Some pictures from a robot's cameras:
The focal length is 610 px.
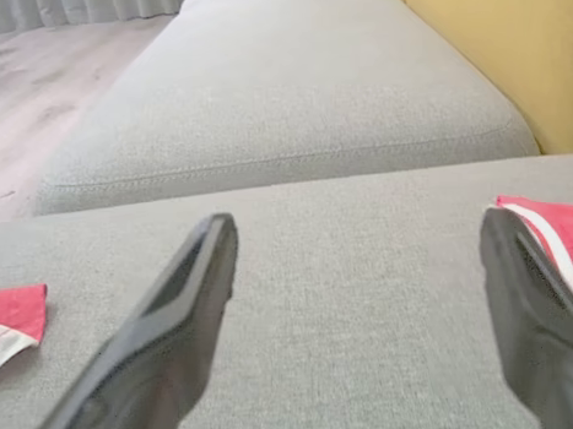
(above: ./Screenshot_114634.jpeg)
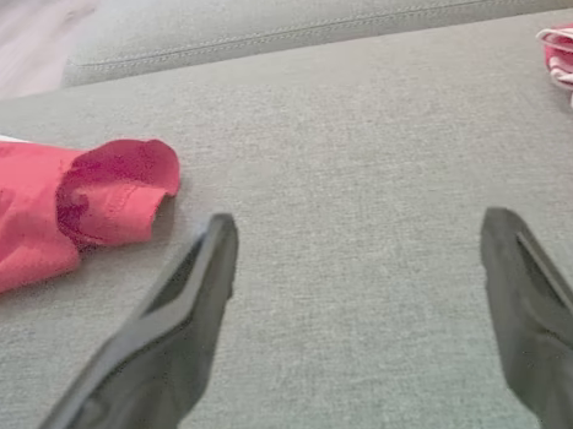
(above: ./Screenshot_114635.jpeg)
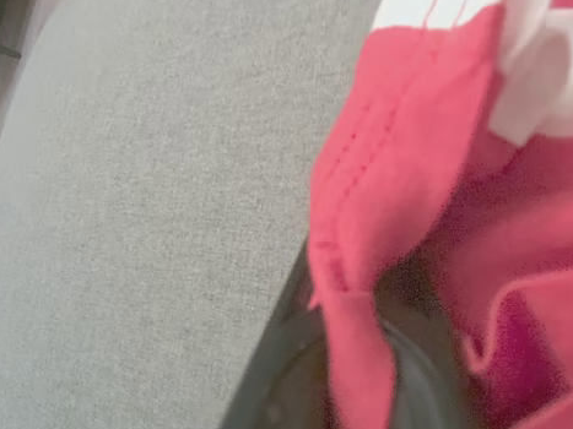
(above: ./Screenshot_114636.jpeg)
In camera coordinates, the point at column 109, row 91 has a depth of 14.9 inches.
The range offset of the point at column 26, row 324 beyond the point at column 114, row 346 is 3.8 inches.
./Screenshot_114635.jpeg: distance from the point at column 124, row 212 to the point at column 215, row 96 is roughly 5.7 inches
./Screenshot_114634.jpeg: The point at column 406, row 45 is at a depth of 33.9 inches.
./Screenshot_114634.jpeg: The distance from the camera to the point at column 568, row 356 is 2.9 inches.
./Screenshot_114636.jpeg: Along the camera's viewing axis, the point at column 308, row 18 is 9.2 inches out.
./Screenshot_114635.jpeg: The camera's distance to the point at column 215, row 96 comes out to 14.7 inches.
